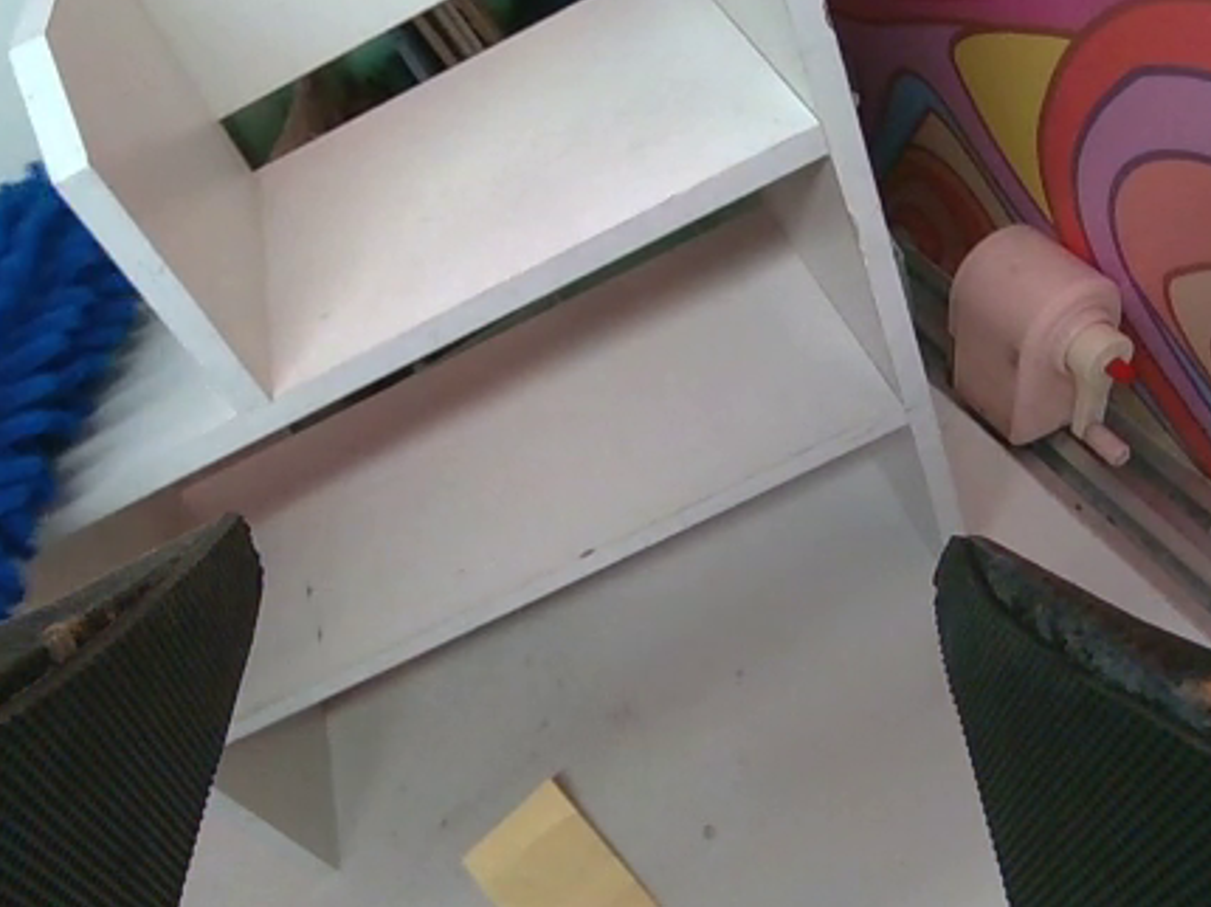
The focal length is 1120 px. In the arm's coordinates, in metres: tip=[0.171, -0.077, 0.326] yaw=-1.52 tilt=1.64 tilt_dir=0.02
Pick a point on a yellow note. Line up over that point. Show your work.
Yellow note: pixel (564, 891)
Spot straight below the gripper: below the picture
Error right in the picture ~ -0.146 m
Error up in the picture ~ 0.089 m
Picture right, in the arm's axes = (cos(yaw), sin(yaw)) = (cos(-1.52), sin(-1.52)) = (0.051, -0.999)
Picture up, in the arm's axes = (-sin(yaw), cos(yaw)) = (0.999, 0.051)
Move = error right * picture right + error up * picture up = -0.146 * (0.051, -0.999) + 0.089 * (0.999, 0.051) = (0.081, 0.150) m
New position = tip + move = (0.171, -0.077) + (0.081, 0.150) = (0.252, 0.073) m
Distance to move = sqrt(0.081**2 + 0.150**2) = 0.170 m
Already lined up (within 0.02 m)? 0.170 >= 0.02, so no
